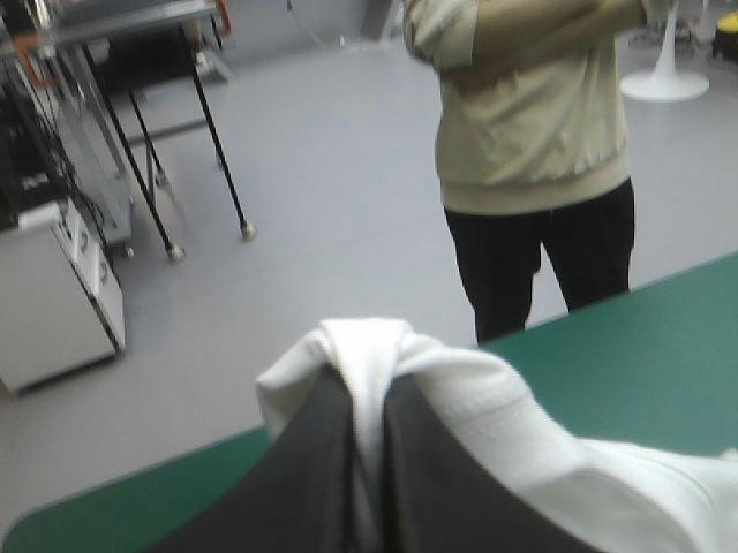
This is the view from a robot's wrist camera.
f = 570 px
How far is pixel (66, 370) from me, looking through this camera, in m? Approximately 2.264 m.
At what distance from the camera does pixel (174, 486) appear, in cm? It's roughly 70.5 cm from the lens.
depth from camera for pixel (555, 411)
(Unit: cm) 69.8 cm from the camera.
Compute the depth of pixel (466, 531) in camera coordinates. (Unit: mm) Pixel (466, 531) sits about 62 mm away.
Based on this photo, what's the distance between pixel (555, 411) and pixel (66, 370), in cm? My estimate is 212.1 cm.
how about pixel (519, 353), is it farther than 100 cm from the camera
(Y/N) N.
